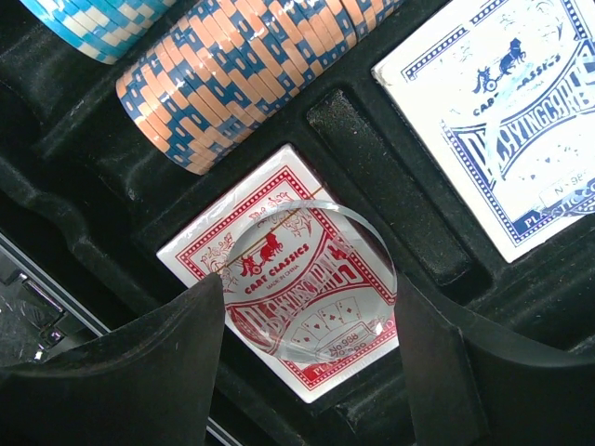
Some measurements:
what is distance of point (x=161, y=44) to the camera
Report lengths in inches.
4.7 inches

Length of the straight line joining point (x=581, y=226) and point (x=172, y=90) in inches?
6.0 inches

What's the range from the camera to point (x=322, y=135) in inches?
5.7 inches

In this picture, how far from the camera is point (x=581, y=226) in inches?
5.8 inches

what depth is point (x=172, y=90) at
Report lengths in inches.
4.6 inches

